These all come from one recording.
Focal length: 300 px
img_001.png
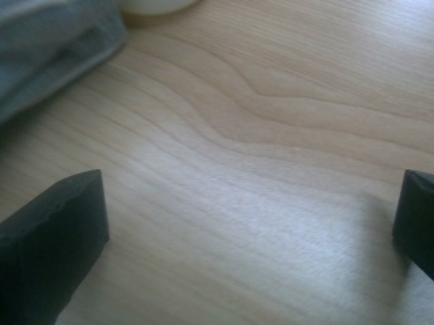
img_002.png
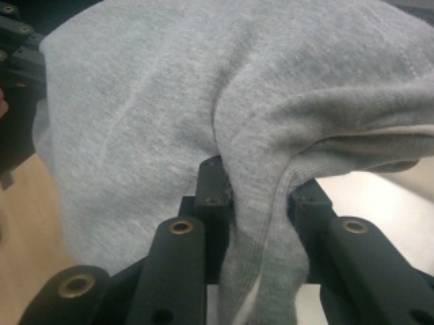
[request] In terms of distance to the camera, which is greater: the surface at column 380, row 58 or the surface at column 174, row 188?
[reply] The surface at column 174, row 188
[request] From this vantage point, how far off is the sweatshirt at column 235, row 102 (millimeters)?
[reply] Around 96 millimeters
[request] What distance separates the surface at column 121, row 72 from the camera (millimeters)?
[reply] Around 144 millimeters
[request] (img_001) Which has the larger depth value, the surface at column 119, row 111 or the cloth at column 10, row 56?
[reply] The surface at column 119, row 111
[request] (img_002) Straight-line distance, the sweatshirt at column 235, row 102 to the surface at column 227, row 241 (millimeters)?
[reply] Around 44 millimeters
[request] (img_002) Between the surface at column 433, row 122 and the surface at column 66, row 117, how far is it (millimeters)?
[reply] Around 164 millimeters
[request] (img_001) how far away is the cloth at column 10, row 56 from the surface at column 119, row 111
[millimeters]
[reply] Around 40 millimeters
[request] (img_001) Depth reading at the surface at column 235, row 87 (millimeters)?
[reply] Around 125 millimeters
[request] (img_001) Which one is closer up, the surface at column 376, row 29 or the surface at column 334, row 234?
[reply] The surface at column 334, row 234
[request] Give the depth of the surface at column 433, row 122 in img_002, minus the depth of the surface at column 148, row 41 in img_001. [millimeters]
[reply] -54 millimeters
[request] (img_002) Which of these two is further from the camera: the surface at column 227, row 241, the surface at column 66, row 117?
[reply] The surface at column 66, row 117
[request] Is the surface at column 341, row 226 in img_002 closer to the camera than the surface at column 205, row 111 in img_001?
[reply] Yes
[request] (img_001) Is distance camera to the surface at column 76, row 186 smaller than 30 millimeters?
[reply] No
